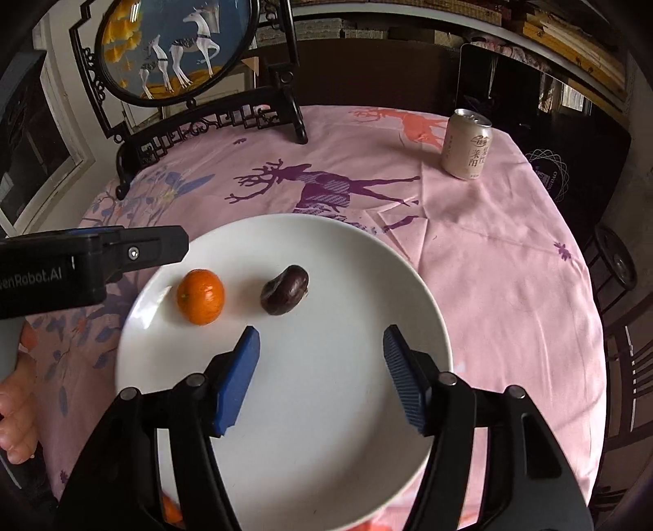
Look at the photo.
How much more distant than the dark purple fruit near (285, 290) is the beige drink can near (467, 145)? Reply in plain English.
Depth-wise, the beige drink can near (467, 145) exceeds the dark purple fruit near (285, 290) by 7.1 cm.
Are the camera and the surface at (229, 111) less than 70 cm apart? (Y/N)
Y
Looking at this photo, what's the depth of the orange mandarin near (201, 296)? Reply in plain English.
Judging by eye, the orange mandarin near (201, 296) is 17.4 cm from the camera.
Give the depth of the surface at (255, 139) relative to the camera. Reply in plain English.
From the lens, the surface at (255, 139) is about 40.0 cm away.
